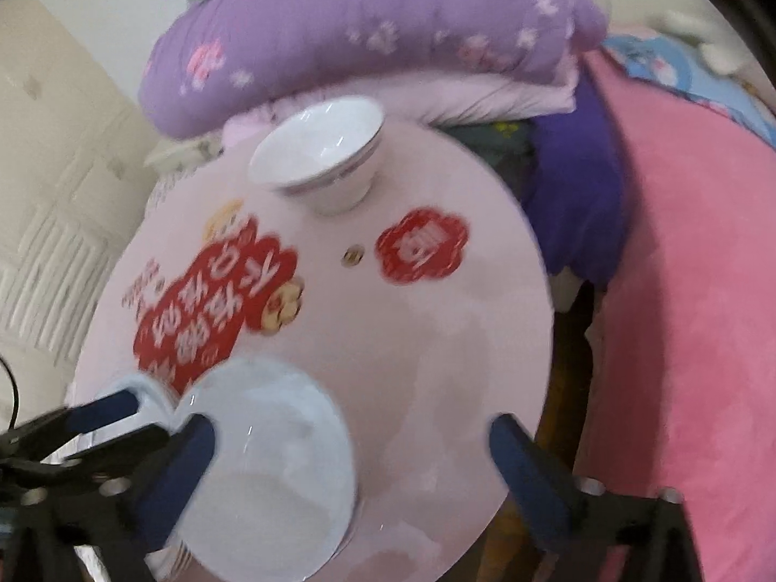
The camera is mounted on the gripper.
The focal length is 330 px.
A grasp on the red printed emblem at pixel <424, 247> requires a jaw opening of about 7.4 centimeters.
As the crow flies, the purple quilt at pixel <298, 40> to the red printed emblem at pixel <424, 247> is 44.7 centimeters.
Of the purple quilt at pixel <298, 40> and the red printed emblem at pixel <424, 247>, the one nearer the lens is the red printed emblem.
